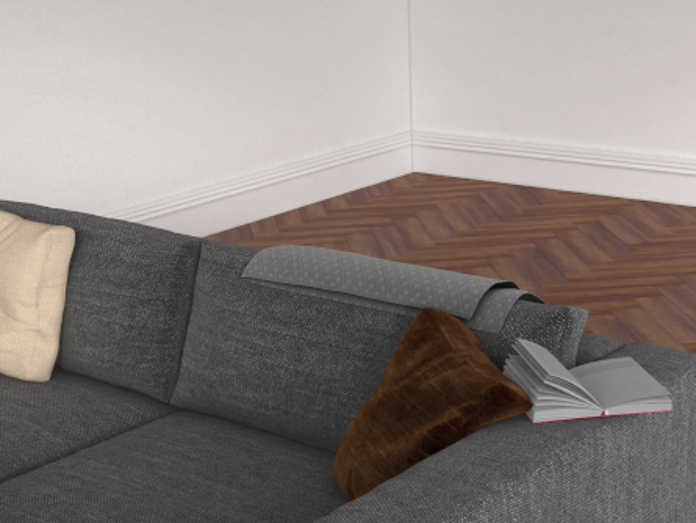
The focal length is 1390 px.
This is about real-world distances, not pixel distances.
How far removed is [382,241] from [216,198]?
88cm

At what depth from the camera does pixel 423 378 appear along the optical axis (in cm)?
286

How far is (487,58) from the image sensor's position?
766 cm

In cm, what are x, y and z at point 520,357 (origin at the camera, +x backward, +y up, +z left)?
(-288, -20, -35)

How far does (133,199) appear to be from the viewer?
21.2 ft

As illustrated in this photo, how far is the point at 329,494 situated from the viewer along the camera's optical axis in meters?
3.03

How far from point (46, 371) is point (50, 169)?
94.9 inches

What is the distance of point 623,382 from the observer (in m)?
2.79

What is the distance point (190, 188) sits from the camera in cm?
673

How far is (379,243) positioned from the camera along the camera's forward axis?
6.58 m

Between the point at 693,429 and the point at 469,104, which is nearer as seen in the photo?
the point at 693,429

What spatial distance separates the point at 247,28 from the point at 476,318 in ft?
13.5

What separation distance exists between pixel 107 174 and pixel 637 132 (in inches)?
108

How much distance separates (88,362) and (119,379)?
12cm

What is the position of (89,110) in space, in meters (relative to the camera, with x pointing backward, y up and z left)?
(-6.16, 0.68, 1.16)

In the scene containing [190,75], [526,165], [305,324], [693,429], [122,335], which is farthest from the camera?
[526,165]

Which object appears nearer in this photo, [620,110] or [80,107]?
[80,107]

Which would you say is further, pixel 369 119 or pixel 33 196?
pixel 369 119

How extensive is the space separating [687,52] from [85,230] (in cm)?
401

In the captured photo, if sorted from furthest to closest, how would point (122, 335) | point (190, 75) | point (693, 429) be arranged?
point (190, 75) > point (122, 335) > point (693, 429)

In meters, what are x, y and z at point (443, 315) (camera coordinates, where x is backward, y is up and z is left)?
(-3.02, -0.12, -0.21)

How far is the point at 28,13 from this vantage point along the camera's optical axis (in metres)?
5.82

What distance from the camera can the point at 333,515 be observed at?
2.33 metres
